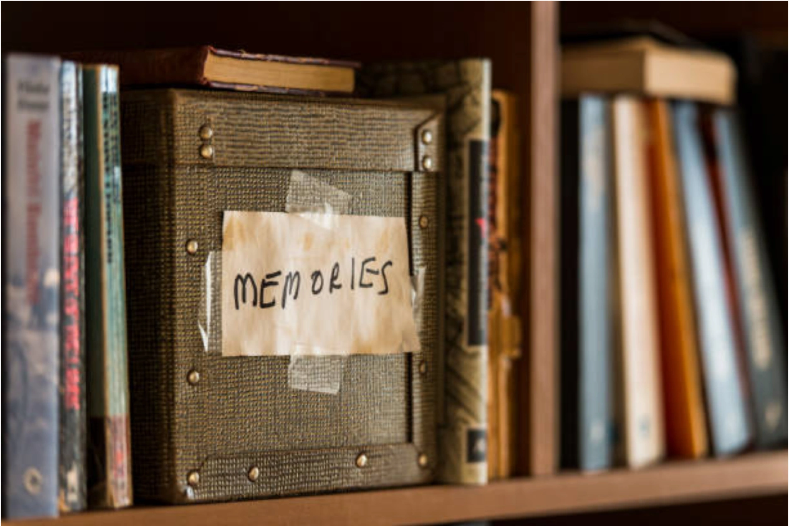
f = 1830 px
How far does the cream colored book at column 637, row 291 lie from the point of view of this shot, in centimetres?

97.6 cm

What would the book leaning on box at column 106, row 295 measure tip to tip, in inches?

7.6 in

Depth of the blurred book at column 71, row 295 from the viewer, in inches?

30.9 in

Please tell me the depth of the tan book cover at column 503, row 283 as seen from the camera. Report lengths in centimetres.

92.5 cm

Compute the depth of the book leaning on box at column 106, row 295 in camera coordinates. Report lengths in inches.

31.4 in

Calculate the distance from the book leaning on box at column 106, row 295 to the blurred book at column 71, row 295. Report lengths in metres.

0.018 m

